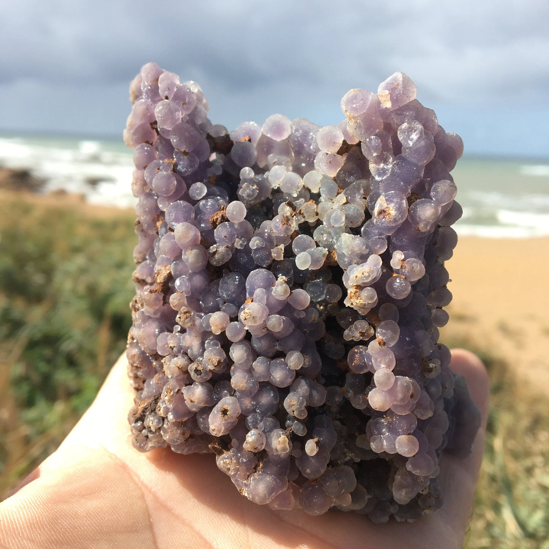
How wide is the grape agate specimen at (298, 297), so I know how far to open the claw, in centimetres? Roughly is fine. 8
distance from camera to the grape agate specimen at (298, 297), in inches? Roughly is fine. 6
